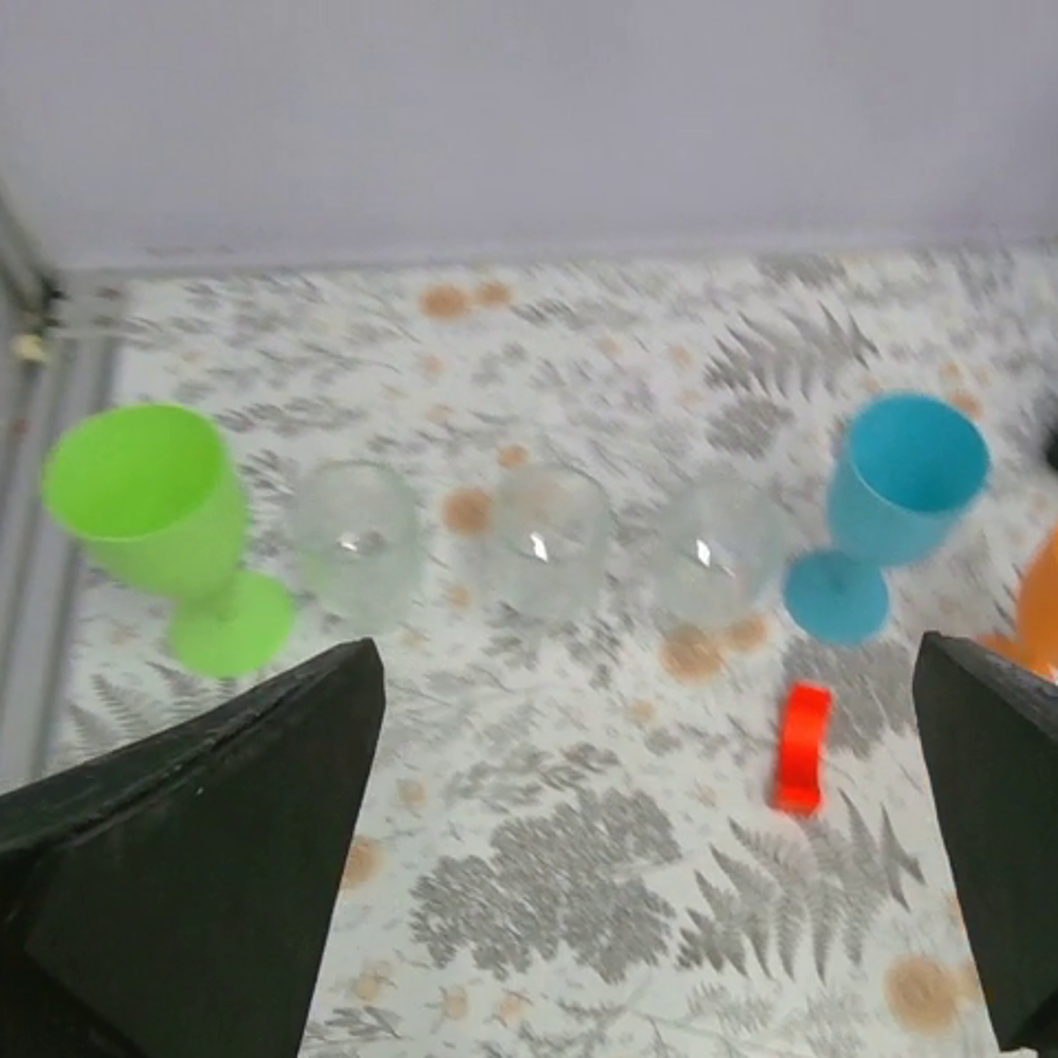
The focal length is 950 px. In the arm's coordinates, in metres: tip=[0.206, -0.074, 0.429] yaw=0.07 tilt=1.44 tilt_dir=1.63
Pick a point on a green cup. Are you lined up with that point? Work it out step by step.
Green cup: pixel (142, 490)
Where the gripper would land, going straight down: (567, 997)
Offset right in the image: about -0.232 m
Offset up in the image: about 0.212 m
Image right, in the arm's axes = (cos(yaw), sin(yaw)) = (cos(0.07), sin(0.07)) = (0.998, 0.070)
Image up, in the arm's axes = (-sin(yaw), cos(yaw)) = (-0.070, 0.998)
Move = offset right * image right + offset up * image up = -0.232 * (0.998, 0.070) + 0.212 * (-0.070, 0.998) = (-0.246, 0.195) m
Target = tip + move = (0.206, -0.074) + (-0.246, 0.195) = (-0.040, 0.121) m
Distance to move = sqrt((-0.246)^2 + 0.195^2) = 0.314 m
Lined up (within 0.02 m)? 0.314 >= 0.02, so no
